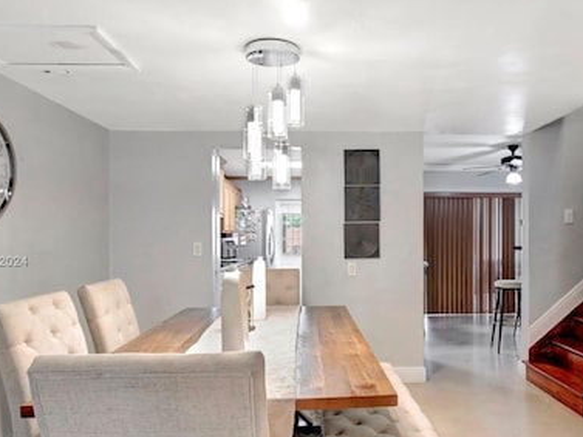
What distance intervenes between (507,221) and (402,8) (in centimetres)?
673

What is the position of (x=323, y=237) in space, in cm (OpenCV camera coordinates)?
(28, 16, 450)

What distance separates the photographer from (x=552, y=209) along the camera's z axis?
14.7 feet

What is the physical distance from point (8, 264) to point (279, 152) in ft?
5.22

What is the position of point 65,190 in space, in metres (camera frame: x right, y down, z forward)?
(-1.51, -0.18, 3.69)

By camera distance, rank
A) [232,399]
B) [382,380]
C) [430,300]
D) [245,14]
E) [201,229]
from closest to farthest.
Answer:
[232,399], [382,380], [245,14], [201,229], [430,300]

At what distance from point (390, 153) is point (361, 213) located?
57cm

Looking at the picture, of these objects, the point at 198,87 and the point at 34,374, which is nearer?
the point at 34,374

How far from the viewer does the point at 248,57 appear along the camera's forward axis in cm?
255

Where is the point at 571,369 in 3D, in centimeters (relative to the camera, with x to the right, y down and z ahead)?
(226, 122, 406)

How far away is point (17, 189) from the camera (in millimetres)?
3086

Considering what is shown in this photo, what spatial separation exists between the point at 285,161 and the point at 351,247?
1.88 m

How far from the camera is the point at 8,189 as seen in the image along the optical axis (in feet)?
9.77

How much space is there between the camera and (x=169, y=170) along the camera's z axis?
176 inches

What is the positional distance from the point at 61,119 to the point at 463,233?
20.0 ft

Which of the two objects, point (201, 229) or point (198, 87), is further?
point (201, 229)

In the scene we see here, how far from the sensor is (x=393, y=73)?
9.44 ft

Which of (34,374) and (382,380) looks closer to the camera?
(34,374)

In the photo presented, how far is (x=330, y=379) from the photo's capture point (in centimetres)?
180

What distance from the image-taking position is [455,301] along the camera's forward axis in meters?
7.97

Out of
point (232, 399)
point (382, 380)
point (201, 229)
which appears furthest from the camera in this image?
point (201, 229)

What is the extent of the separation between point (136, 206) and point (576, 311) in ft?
12.6

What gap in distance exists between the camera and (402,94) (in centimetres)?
331
